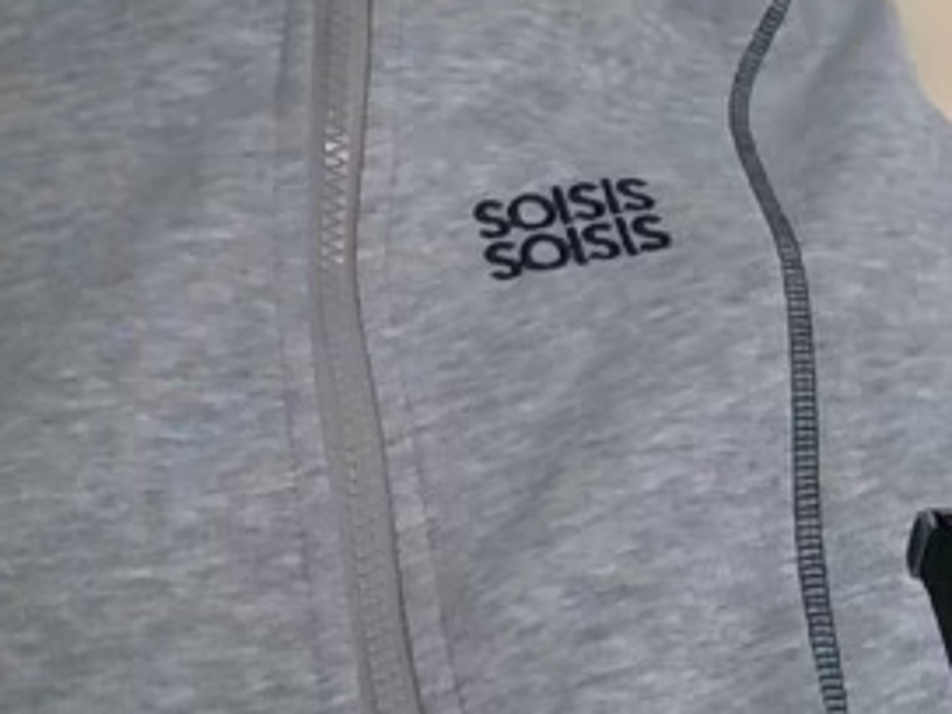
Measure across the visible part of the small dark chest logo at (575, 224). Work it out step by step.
Physical span ≈ 4.0 cm
Endpoints: (485, 240), (657, 210)
Apparent span = √((657 − 485)² + (240 − 210)²) = 175 px
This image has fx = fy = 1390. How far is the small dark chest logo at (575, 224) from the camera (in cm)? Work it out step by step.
Distance from the camera = focal length × physical span / apparent span = 1390 × 4.0 / 175 = 31.8 cm
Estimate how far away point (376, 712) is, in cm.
24.1
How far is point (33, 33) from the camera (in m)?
0.307
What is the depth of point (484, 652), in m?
0.249
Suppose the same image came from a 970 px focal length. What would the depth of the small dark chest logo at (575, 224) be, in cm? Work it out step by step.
Distance from the camera = focal length × physical span / apparent span = 970 × 4.0 / 175 = 22.2 cm
